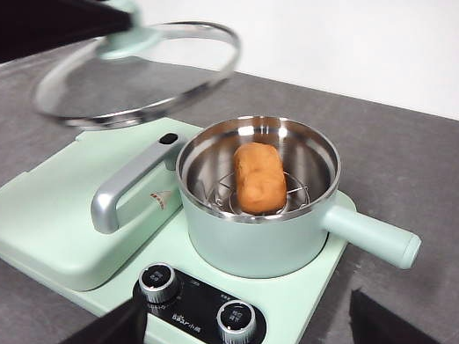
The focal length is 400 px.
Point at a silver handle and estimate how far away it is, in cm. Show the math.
Location: (165, 150)
Endpoints: (93, 224), (178, 134)
Apparent size = √((178 − 93)² + (224 − 134)²) = 124 px
Actual size ≈ 13.0 cm
Distance from the camera = focal length × actual size / apparent size = 400 × 13.0 / 124 = 41.9 cm
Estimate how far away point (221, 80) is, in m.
0.338
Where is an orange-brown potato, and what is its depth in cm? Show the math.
Location: (259, 172)
Endpoints: (235, 180), (283, 175)
Apparent size = √((283 − 235)² + (180 − 175)²) = 48 px
Actual size ≈ 4.7 cm
Distance from the camera = focal length × actual size / apparent size = 400 × 4.7 / 48 = 39.2 cm
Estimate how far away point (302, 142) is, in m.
0.415
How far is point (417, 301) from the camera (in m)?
0.426
